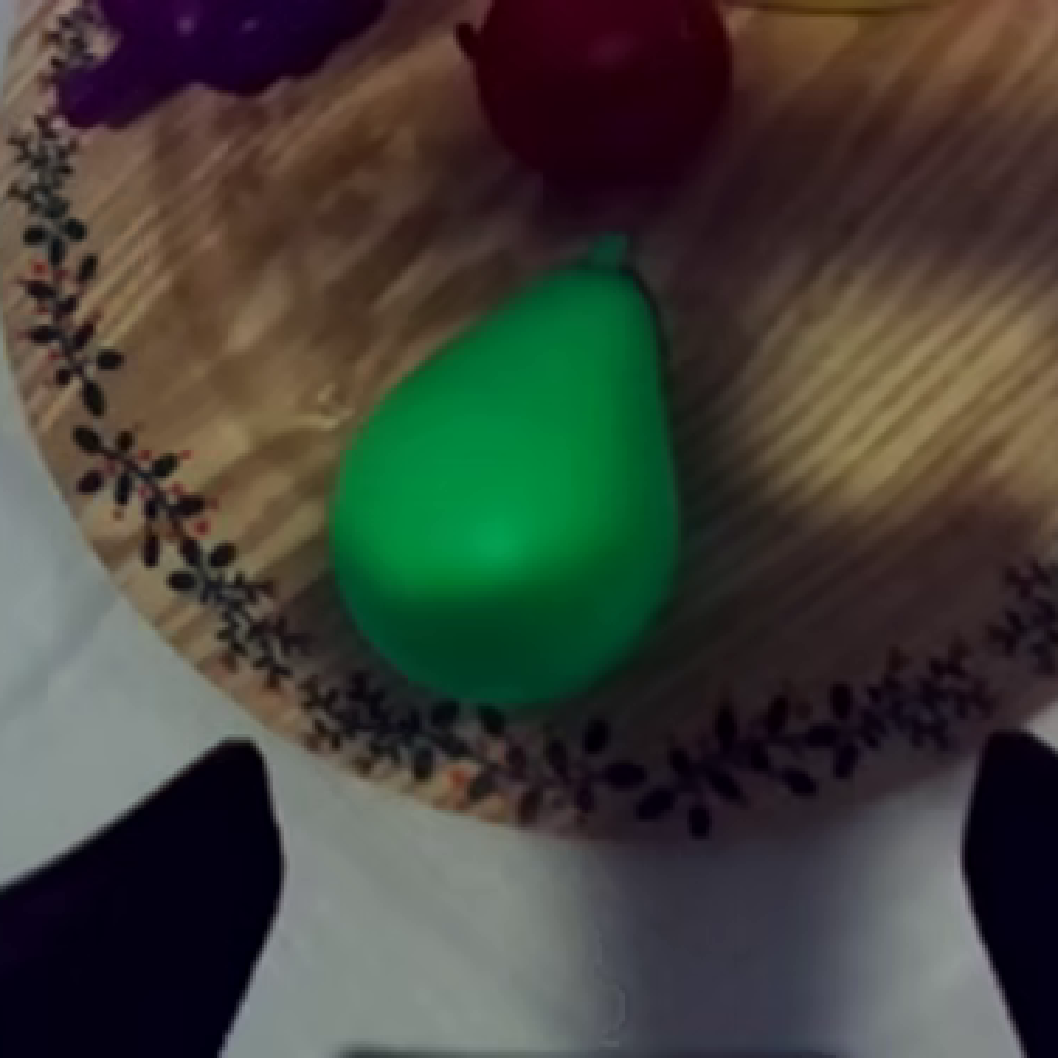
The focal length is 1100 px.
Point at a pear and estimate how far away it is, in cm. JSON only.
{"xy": [505, 505], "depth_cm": 17.6}
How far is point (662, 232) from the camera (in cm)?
22.4
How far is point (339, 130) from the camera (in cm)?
22.5
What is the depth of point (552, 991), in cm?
24.6
